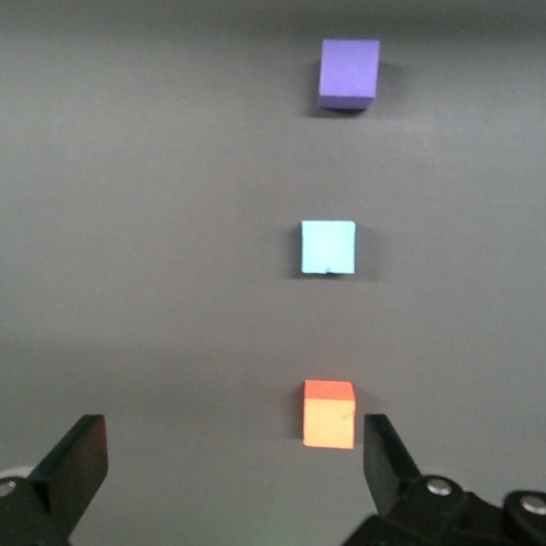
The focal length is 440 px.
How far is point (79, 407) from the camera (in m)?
0.64
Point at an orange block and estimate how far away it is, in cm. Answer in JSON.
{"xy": [329, 400], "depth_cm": 53.5}
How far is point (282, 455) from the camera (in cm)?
61.2
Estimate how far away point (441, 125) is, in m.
0.53
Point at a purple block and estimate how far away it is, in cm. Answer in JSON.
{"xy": [349, 61], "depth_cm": 48.1}
